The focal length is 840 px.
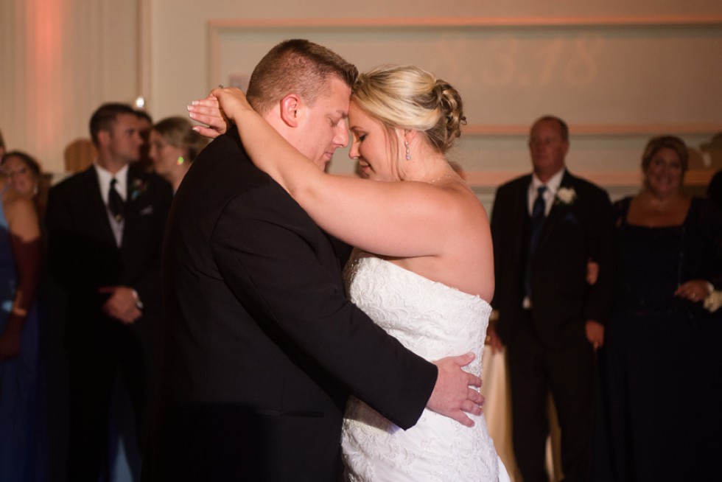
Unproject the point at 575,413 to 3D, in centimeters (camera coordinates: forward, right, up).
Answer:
(504, 128, -103)

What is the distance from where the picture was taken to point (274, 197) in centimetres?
215

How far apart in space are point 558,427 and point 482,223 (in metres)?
3.36

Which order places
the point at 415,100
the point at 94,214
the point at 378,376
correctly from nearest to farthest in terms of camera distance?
1. the point at 378,376
2. the point at 415,100
3. the point at 94,214

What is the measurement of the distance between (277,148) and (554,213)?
3.25 metres

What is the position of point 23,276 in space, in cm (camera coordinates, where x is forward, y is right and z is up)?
(469, -188, -20)

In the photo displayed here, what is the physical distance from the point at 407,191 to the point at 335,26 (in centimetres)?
423

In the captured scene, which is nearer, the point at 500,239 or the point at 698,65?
the point at 500,239

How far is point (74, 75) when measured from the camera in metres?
6.37

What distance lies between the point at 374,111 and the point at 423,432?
0.97 meters

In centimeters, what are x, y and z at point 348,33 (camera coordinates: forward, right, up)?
(638, -9, 157)

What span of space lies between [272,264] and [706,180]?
4.89m

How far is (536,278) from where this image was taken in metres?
5.08

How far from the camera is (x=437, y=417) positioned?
96.0 inches

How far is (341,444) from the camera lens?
102 inches

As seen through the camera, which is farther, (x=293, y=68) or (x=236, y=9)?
(x=236, y=9)

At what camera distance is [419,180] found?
265 centimetres

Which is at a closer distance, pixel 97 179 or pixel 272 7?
pixel 97 179

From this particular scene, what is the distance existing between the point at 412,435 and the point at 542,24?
456 centimetres

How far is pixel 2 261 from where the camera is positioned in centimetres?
466

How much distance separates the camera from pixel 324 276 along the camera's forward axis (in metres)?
2.17

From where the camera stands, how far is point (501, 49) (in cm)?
636

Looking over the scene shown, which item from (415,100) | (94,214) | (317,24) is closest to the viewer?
(415,100)
